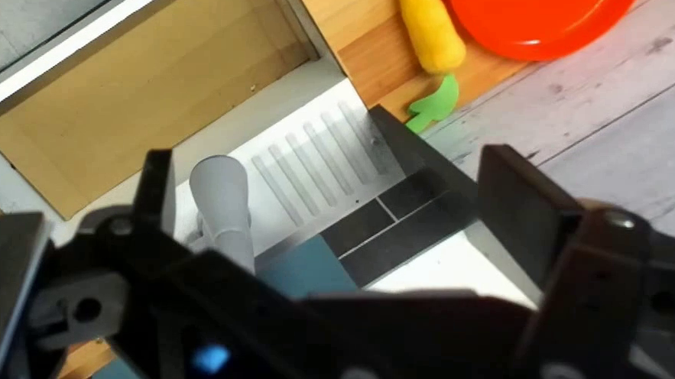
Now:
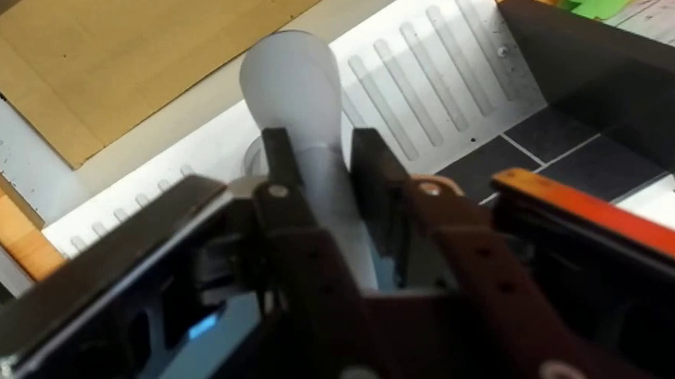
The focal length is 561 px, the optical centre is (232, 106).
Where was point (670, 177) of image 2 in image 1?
[462, 232]
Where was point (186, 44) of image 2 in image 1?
[154, 126]
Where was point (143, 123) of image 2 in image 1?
[120, 184]
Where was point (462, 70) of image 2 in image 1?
[347, 154]
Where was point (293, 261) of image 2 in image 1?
on the gripper
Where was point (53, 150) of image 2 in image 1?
[49, 206]
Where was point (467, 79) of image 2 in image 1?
[350, 160]
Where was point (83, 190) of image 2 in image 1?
hidden
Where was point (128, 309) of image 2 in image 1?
on the gripper
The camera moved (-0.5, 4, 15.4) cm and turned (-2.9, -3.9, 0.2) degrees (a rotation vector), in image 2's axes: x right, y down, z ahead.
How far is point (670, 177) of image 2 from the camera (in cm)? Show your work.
Same point in image 1: (462, 232)
Lens distortion: small
Without the rotation = (462, 232) rotated by (2.9, 3.9, -0.2) degrees = (506, 205)
Parallax in x = 506 - 670 = -164 px
Pixels from centre = 506 - 232 = 274 px
Depth = (focal length · move right - pixels from centre · move ahead) / parallax = (561 · (-0.5) - 274 · 15.4) / (-164) = (-280.5 - 4219.6) / (-164) = -4500.1 / (-164) = 27.4 cm
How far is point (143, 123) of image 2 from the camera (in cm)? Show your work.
Same point in image 1: (120, 184)
Lens distortion: small
Without the rotation = (120, 184) rotated by (2.9, 3.9, -0.2) degrees = (160, 155)
Parallax in y = 155 - 123 = 32 px
Pixels from centre = 155 - 106 = 49 px
Depth = (focal length · move down - pixels from centre · move ahead) / parallax = (561 · 4 - 49 · 15.4) / 32 = (2244 - 754.6) / 32 = 1489.4 / 32 = 46.5 cm
